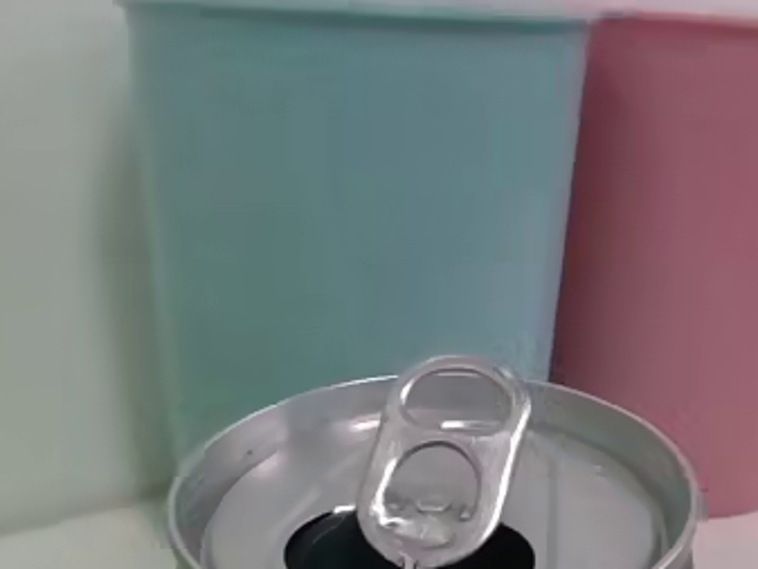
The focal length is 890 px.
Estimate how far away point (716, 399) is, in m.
0.397
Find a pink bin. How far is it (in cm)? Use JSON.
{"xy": [716, 212], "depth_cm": 36.0}
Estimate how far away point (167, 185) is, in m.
0.277
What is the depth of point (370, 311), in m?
0.275
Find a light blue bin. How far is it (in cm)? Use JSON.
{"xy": [298, 192], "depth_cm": 25.7}
